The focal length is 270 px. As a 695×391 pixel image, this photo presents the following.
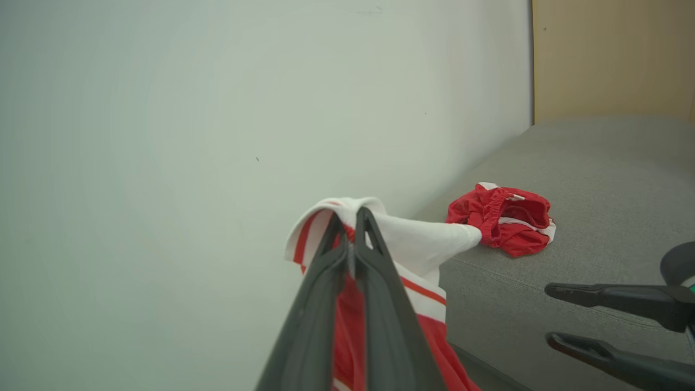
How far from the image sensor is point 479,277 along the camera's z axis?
0.49 meters

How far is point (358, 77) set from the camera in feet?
2.17

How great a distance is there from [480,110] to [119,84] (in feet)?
3.72

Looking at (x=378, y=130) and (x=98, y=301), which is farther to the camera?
(x=378, y=130)

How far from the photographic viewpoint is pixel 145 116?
1.367 feet

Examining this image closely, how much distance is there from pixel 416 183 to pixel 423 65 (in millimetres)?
368

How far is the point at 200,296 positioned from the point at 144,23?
48.8 cm

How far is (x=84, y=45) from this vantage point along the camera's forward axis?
1.158ft

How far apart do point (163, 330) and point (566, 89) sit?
1.67 metres

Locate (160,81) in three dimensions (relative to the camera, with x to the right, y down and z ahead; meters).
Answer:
(-0.314, -0.211, 0.421)

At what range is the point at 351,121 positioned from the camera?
0.68 m

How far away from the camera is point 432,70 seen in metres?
0.83

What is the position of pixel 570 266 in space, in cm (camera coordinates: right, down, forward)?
(36.4, 9.8, 41.7)

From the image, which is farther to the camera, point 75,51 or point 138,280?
point 138,280

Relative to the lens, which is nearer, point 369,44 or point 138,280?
point 138,280

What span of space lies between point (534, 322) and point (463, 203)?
249mm

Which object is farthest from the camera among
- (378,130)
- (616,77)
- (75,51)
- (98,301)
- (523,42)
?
(523,42)

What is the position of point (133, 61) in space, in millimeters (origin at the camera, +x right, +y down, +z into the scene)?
(-343, -233, 393)

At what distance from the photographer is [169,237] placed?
46.6cm

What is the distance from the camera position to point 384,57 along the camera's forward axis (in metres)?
0.70

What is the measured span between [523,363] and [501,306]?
0.376ft

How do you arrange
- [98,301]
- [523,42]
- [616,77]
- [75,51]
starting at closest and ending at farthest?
[75,51], [98,301], [616,77], [523,42]

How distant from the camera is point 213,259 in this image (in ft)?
1.70
